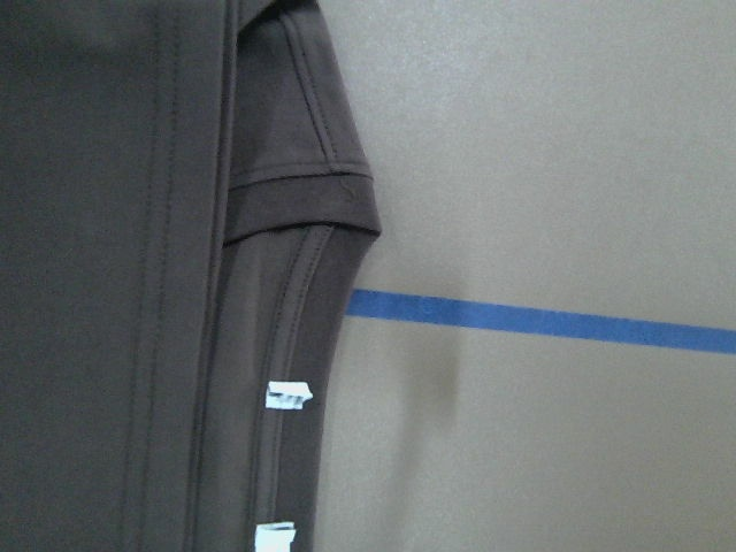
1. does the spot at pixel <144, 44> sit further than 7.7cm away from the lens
Yes.
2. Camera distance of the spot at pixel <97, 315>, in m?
0.167m.
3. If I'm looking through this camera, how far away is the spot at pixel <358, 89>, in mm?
187mm.
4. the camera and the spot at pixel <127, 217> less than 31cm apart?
Yes.
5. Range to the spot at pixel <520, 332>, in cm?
20.2cm.
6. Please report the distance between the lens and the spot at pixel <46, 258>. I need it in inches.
6.4in.
